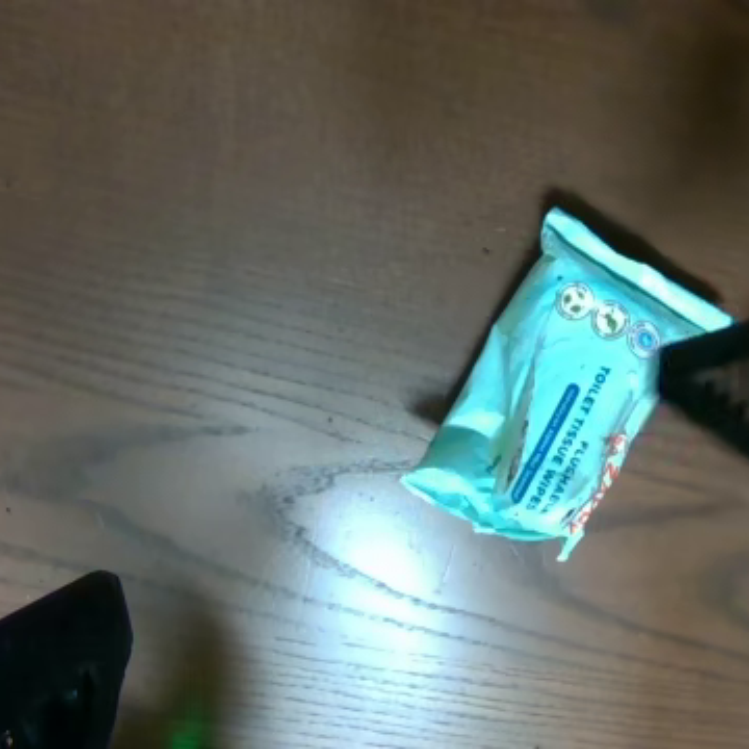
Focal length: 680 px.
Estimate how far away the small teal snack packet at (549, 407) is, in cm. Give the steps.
True size ≈ 12.0 cm
Opposite edges: (475, 526), (641, 262)
Size in pixels = sqrt((641 - 475)^2 + (526 - 262)^2) = 312 px
Depth = focal length * true size / size in pixels = 680 * 12.0 / 312 = 26.2 cm
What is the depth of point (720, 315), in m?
0.27
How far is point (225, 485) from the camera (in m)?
0.29
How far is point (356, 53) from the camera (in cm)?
24.7
